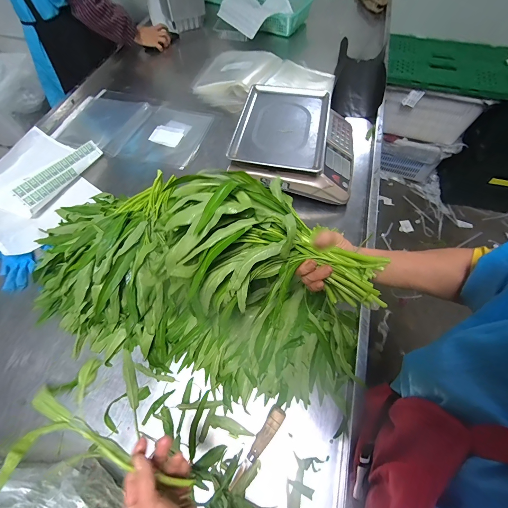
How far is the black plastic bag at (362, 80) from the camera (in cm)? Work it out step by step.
Edges: (383, 46), (367, 120)
Physical size ~ 27.8 cm
Apparent size = sqrt((383 - 367)**2 + (120 - 46)**2) = 76 px
Focal length ~ 260 px
Depth = focal length * physical size / apparent size = 260 * 27.8 / 76 = 95.1 cm
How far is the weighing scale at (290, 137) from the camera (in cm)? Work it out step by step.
Edges: (226, 153), (353, 152)
Physical size ~ 37.1 cm
Apparent size = sqrt((353 - 226)**2 + (153 - 152)**2) = 127 px
Depth = focal length * physical size / apparent size = 260 * 37.1 / 127 = 76.0 cm
